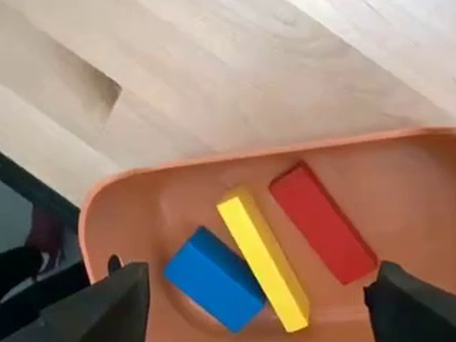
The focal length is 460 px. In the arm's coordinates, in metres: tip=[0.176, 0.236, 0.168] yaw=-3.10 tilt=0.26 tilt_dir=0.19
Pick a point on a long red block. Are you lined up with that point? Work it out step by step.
Long red block: pixel (321, 222)
Spot straight below the gripper: (309, 141)
Gap right in the picture ≈ 0.008 m
Gap up in the picture ≈ -0.057 m
Picture right, in the arm's axes = (cos(yaw), sin(yaw)) = (cos(-3.10), sin(-3.10)) = (-0.999, -0.042)
Picture up, in the arm's axes = (-sin(yaw), cos(yaw)) = (0.042, -0.999)
Move = gap right × picture right + gap up × picture up = 0.008 × (-0.999, -0.042) + (-0.057) × (0.042, -0.999) = (-0.010, 0.057) m
Goal = tip + move = (0.176, 0.236) + (-0.010, 0.057) = (0.166, 0.293) m
Length of the move = √((-0.010)² + 0.057²) = 0.058 m
Lined up (within 0.02 m)? 0.058 ≥ 0.02, so no
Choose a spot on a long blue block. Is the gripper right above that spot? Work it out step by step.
Long blue block: pixel (215, 278)
Spot straight below the gripper: (309, 141)
Gap right in the picture ≈ -0.051 m
Gap up in the picture ≈ -0.093 m
Picture right, in the arm's axes = (cos(yaw), sin(yaw)) = (cos(-3.10), sin(-3.10)) = (-0.999, -0.042)
Picture up, in the arm's axes = (-sin(yaw), cos(yaw)) = (0.042, -0.999)
Move = gap right × picture right + gap up × picture up = -0.051 × (-0.999, -0.042) + (-0.093) × (0.042, -0.999) = (0.047, 0.095) m
Goal = tip + move = (0.176, 0.236) + (0.047, 0.095) = (0.223, 0.331) m
Length of the move = √(0.047² + 0.095²) = 0.106 m
Lined up (within 0.02 m)? 0.106 ≥ 0.02, so no
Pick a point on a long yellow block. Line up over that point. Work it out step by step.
Long yellow block: pixel (262, 260)
Spot straight below the gripper: (309, 141)
Gap right in the picture ≈ -0.024 m
Gap up in the picture ≈ -0.079 m
Picture right, in the arm's axes = (cos(yaw), sin(yaw)) = (cos(-3.10), sin(-3.10)) = (-0.999, -0.042)
Picture up, in the arm's axes = (-sin(yaw), cos(yaw)) = (0.042, -0.999)
Move = gap right × picture right + gap up × picture up = -0.024 × (-0.999, -0.042) + (-0.079) × (0.042, -0.999) = (0.021, 0.080) m
Goal = tip + move = (0.176, 0.236) + (0.021, 0.080) = (0.197, 0.316) m
Length of the move = √(0.021² + 0.080²) = 0.083 m
Lined up already (within 0.02 m)? 0.083 ≥ 0.02, so no
